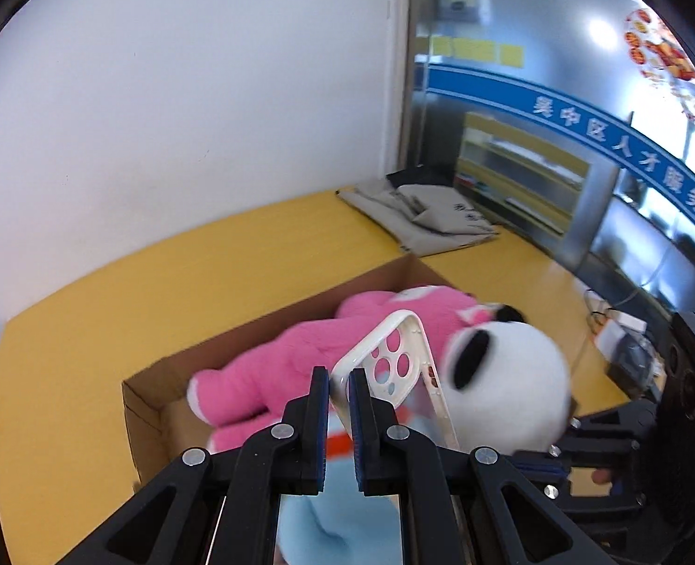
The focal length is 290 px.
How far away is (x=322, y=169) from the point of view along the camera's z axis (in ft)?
2.579

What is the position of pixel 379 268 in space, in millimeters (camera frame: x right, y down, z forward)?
(45, -19, 402)

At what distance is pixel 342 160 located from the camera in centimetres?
80.9

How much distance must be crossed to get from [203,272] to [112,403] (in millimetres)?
302

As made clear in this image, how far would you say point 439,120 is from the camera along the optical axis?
790 millimetres

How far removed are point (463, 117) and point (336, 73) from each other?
0.396 meters

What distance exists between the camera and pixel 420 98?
77.7cm

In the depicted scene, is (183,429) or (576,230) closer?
(183,429)

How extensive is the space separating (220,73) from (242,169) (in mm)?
256

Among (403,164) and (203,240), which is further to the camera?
(403,164)

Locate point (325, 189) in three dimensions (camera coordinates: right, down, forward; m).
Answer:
(-0.066, -0.282, 0.834)

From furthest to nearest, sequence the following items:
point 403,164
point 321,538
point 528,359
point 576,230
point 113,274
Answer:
point 403,164 > point 576,230 > point 113,274 > point 528,359 > point 321,538

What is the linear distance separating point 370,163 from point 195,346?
789mm

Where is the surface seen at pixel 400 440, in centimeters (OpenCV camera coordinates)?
(1.5, 4.4, 7.1)

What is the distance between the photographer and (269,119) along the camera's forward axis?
1.992ft

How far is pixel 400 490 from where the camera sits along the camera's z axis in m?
0.061

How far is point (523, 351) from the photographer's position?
19.5 cm

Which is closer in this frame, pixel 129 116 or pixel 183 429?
pixel 183 429

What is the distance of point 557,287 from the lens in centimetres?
54.3

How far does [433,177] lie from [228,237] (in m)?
0.598

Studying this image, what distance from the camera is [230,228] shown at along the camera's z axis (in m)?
0.640

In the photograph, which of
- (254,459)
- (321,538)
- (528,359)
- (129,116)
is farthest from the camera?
(129,116)

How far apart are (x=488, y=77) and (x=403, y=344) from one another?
32.64 inches
